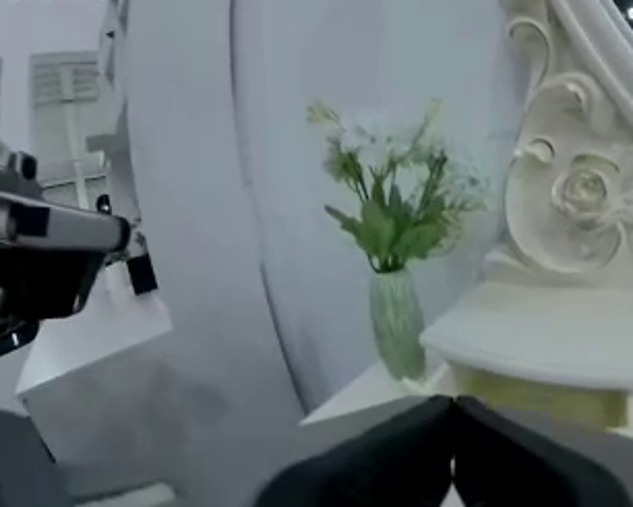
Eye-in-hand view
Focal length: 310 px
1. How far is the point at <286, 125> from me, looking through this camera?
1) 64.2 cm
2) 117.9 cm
1
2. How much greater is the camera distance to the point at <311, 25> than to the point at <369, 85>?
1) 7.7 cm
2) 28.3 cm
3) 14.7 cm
1
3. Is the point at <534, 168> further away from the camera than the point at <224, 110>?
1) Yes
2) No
2
